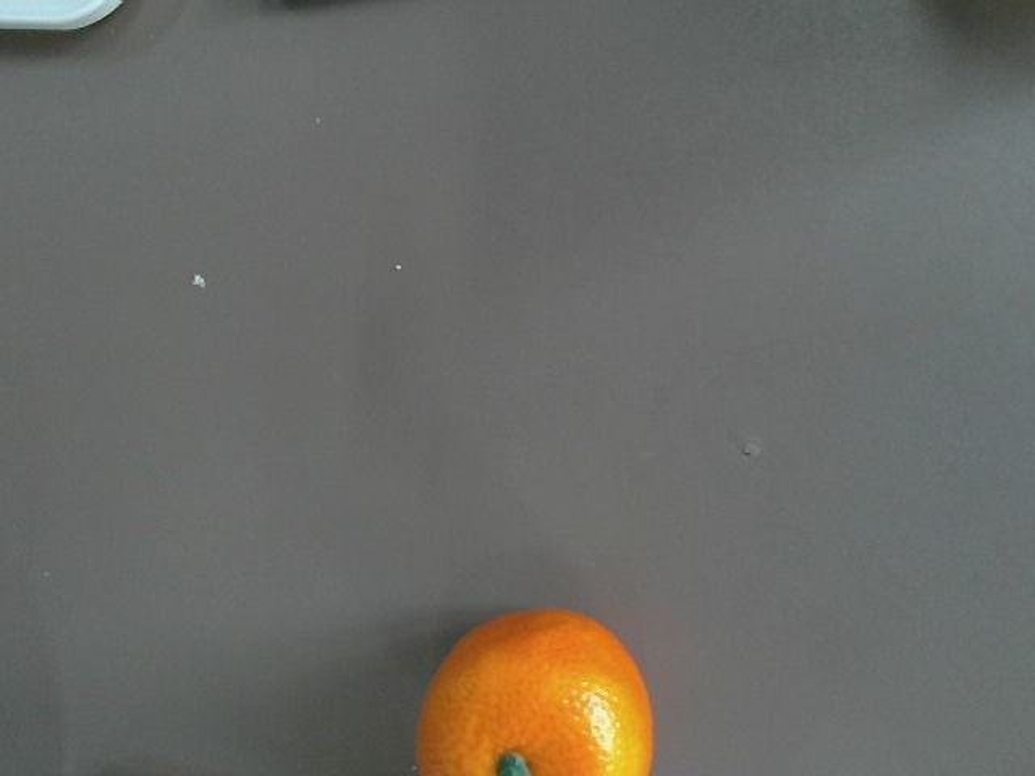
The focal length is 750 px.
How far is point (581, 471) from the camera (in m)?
0.26
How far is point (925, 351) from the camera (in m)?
0.24
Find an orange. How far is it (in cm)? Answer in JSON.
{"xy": [537, 694], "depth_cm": 20.9}
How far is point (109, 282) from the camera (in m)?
0.31
